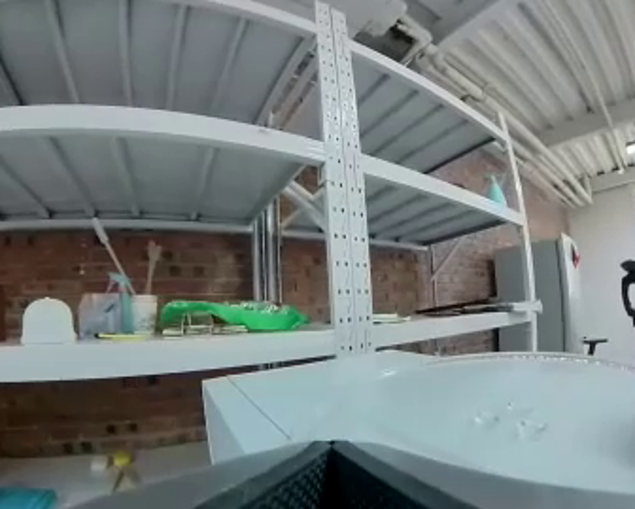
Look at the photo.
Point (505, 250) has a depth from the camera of 198.1 cm.
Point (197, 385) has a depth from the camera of 99.6 cm.
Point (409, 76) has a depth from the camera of 90.6 cm.
